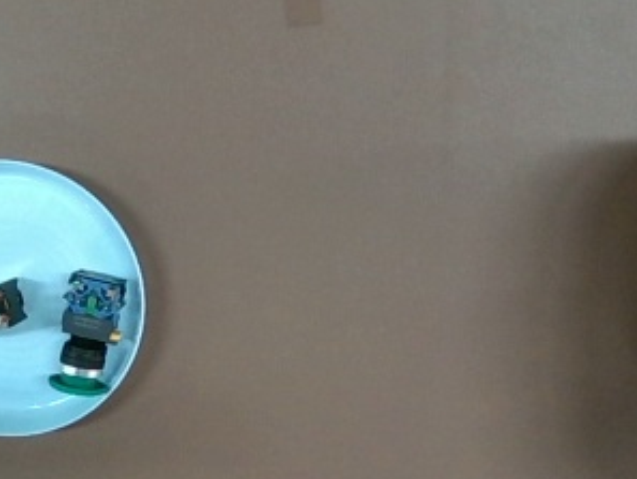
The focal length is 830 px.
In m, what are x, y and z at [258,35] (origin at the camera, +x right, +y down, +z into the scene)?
(-0.039, -0.131, 0.541)

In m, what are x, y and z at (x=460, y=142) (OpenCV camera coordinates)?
(0.092, -0.063, 0.554)

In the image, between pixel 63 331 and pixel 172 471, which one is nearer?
pixel 63 331

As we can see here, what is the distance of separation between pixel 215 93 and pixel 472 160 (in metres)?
0.174

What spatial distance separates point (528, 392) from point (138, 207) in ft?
0.965

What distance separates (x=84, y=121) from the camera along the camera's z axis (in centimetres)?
54.2

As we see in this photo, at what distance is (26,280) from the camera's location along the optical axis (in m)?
0.550

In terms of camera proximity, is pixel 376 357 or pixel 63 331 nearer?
pixel 63 331

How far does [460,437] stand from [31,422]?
294 millimetres

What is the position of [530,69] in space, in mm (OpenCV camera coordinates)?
(137, -109, 551)

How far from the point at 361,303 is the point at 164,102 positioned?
187 mm

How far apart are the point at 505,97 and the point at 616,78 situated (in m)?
0.073

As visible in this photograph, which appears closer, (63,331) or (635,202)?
(63,331)

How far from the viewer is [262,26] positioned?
1.773 feet

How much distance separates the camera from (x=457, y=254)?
0.562 metres

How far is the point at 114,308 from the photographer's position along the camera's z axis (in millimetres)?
530

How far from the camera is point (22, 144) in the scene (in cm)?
54.2

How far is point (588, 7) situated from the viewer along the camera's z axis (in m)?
0.548

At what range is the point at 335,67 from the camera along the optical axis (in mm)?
545

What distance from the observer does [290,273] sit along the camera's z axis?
0.559 m

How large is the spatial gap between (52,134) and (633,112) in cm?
38.1
